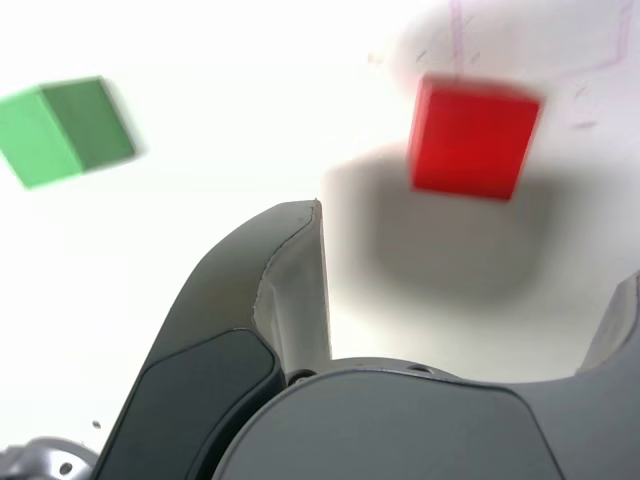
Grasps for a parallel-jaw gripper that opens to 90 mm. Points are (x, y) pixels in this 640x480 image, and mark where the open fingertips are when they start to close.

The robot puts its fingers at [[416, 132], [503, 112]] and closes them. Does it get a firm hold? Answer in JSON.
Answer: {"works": false, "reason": "too_narrow"}

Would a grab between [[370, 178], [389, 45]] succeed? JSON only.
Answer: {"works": false, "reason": "slips"}

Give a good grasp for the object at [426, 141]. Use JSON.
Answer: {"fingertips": [[387, 121], [531, 147]]}

